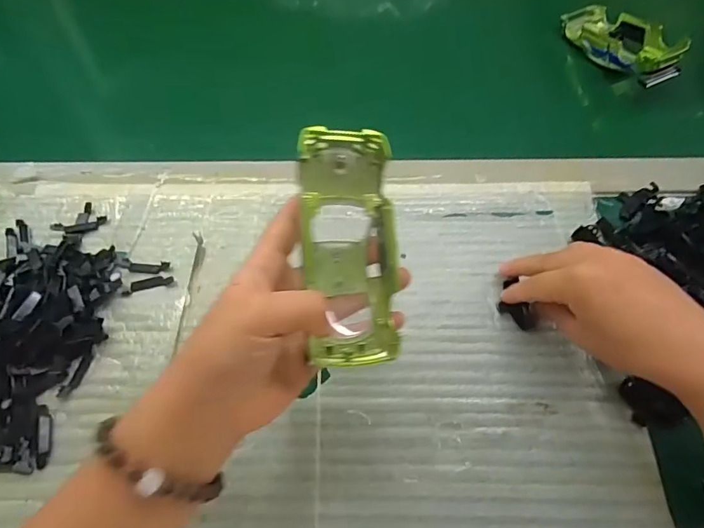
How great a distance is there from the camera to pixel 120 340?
345 millimetres

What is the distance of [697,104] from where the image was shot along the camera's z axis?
52.1cm

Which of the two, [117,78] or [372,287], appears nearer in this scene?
[372,287]

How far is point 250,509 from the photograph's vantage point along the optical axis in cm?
29.6

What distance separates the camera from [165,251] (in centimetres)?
38.0

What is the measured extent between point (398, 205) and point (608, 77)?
0.952 ft

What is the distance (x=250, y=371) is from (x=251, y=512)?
5.08 inches

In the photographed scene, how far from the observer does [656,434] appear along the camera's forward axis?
31.8cm

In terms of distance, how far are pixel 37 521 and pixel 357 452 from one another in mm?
179

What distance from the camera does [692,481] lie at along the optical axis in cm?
30.6

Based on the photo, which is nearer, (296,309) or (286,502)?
(296,309)

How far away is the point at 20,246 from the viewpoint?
37.5cm

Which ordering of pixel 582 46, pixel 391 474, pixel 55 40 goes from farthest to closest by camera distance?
pixel 55 40 > pixel 582 46 > pixel 391 474

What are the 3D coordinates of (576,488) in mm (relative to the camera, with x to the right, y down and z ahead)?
(146, 146, 303)

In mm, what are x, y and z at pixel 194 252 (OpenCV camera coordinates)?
(-130, -9, 381)

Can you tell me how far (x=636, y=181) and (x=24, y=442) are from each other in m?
0.530

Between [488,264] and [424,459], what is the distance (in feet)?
0.529

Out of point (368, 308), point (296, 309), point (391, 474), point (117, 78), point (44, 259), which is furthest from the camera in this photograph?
point (117, 78)

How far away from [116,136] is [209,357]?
2.314 feet

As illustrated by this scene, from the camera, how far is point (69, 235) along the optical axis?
14.96 inches

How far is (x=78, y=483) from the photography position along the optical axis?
0.759 ft

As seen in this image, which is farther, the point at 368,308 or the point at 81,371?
the point at 81,371

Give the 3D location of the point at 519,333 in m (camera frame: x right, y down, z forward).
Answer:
(0.127, 0.053, 0.355)
